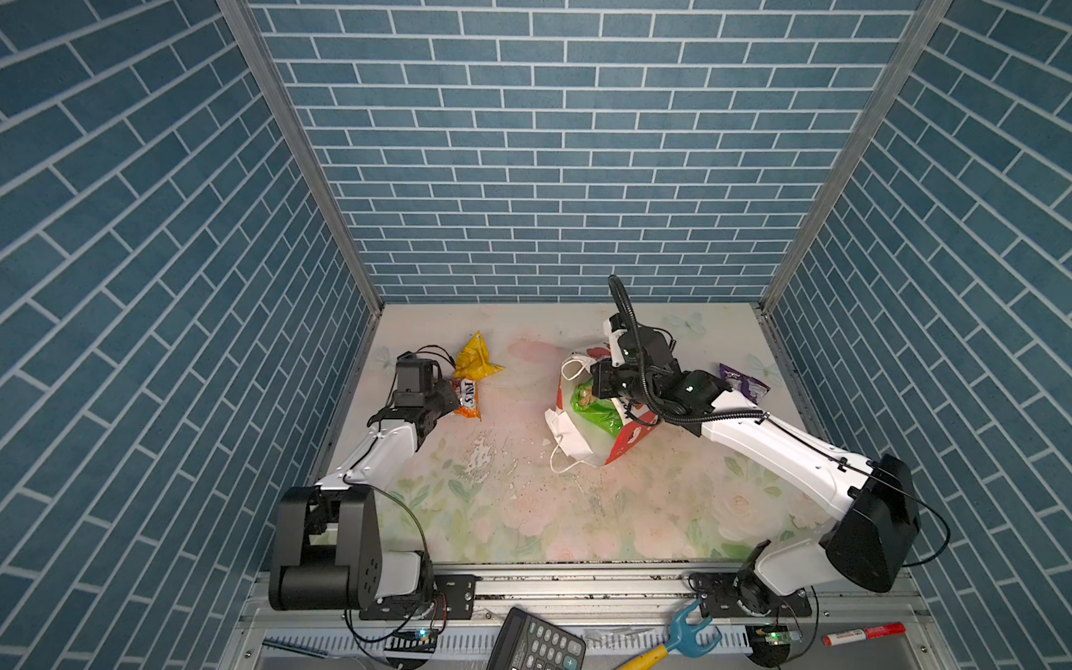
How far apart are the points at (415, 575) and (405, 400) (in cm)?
27.5
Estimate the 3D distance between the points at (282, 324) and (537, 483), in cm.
63.5
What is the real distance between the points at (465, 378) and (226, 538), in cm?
51.7
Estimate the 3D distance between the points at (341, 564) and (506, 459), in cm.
52.0
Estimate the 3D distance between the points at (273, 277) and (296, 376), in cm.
21.5
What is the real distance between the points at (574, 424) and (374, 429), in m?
0.431
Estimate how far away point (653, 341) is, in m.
0.588
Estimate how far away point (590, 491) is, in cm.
88.5
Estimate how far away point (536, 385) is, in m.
1.067
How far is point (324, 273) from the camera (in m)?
1.025
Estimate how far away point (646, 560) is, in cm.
82.3
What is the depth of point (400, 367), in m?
0.704
